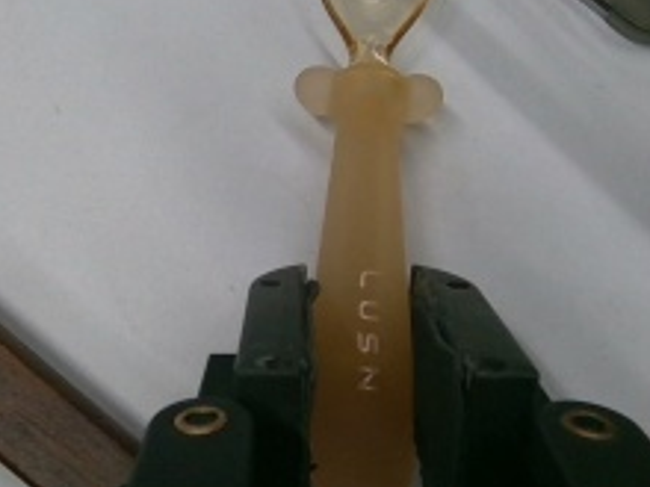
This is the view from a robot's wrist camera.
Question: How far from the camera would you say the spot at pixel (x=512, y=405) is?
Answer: Around 0.068 meters

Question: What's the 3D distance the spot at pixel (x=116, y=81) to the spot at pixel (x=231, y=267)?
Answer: Around 0.047 meters

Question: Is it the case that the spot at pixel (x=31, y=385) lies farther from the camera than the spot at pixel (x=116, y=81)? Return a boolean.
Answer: False

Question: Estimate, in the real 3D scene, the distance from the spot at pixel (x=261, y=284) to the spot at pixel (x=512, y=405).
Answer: Around 0.038 meters

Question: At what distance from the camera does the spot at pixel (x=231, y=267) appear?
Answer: Around 0.115 meters

